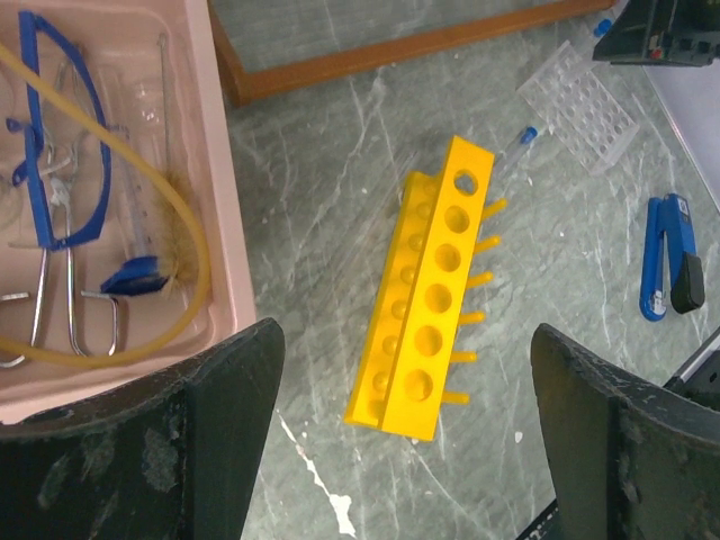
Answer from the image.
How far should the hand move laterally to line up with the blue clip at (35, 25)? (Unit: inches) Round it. left by 10
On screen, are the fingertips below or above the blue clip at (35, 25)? below
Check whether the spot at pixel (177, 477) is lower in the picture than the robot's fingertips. yes
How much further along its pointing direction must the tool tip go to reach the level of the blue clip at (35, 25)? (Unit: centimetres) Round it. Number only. 23
